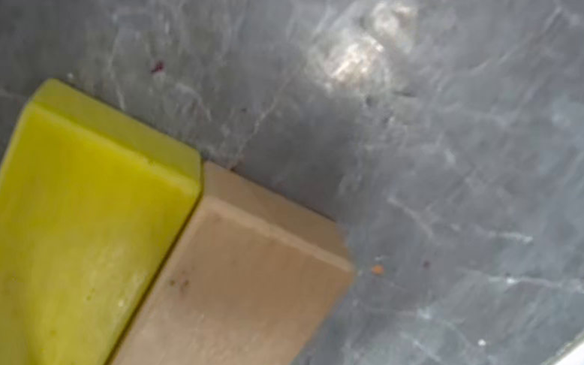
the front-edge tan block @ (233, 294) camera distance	8.7 centimeters
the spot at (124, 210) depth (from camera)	7.8 centimeters
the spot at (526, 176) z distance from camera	10.5 centimeters
